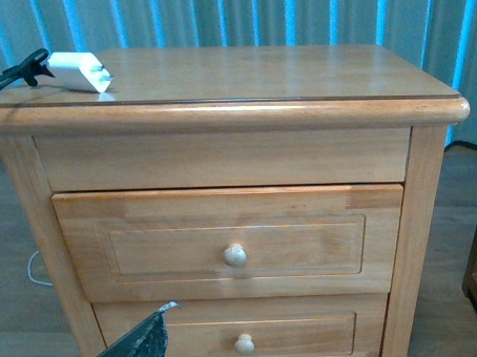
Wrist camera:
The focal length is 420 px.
[request] What size is the drawer at pixel (228, 244) along its longest edge? Use a full sentence.
[reply] Measured end to end, the drawer at pixel (228, 244) is approximately 0.371 meters.
[request] Please report the distance between the lens and the drawer at pixel (228, 244). Use a full sentence.
[reply] The distance between the lens and the drawer at pixel (228, 244) is 0.474 meters.
